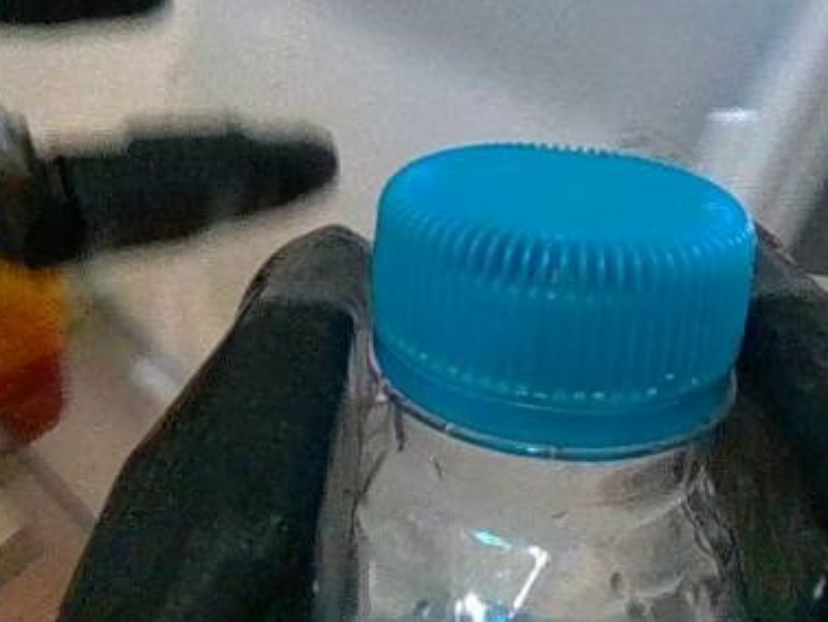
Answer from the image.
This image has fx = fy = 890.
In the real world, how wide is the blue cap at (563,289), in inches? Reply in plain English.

A gripper closing on the blue cap at (563,289) needs an opening of about 1.1 inches.

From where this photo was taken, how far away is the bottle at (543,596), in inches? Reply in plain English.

Measured from the camera, the bottle at (543,596) is 2.8 inches away.

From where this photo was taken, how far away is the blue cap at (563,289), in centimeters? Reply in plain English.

Relative to the camera, the blue cap at (563,289) sits at a depth of 6.1 centimeters.

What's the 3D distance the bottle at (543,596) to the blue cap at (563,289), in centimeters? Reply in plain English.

The distance of the bottle at (543,596) from the blue cap at (563,289) is about 2.8 centimeters.

